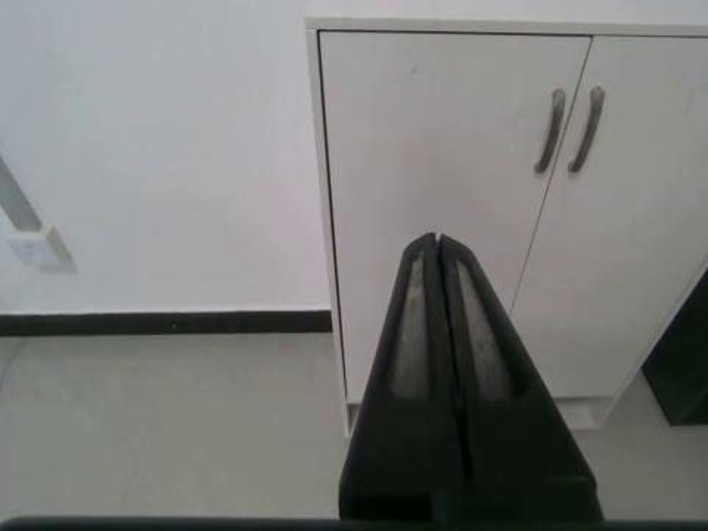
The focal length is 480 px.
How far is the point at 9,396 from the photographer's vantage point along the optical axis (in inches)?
41.46

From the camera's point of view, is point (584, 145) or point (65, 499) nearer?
point (584, 145)

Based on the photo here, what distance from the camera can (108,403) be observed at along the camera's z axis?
3.376ft

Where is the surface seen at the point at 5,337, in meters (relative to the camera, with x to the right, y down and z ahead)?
(-0.769, 0.159, 1.150)

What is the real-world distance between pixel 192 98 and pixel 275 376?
573 mm

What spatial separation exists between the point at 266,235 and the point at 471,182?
20.22 inches

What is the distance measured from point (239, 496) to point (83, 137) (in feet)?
2.171

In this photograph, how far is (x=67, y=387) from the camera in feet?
3.471

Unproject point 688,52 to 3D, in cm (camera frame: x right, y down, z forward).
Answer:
(31.4, -20.1, 43.1)

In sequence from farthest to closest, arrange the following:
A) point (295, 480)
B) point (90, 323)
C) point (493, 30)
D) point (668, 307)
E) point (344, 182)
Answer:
1. point (90, 323)
2. point (295, 480)
3. point (668, 307)
4. point (344, 182)
5. point (493, 30)

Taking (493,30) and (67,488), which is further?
(67,488)

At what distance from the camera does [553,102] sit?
459mm

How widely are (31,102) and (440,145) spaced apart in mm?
654

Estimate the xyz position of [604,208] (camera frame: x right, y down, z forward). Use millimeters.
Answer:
(297, -68, 554)

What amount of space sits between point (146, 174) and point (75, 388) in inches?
19.76

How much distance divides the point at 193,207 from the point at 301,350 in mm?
387

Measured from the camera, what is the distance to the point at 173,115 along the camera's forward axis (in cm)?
78.9

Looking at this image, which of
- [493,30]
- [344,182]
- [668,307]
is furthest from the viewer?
[668,307]

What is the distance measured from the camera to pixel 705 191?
536 mm

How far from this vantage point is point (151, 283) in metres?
1.041

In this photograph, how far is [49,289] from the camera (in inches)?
41.55

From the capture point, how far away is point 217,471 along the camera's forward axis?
3.026 ft

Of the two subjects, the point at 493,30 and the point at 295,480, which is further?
the point at 295,480
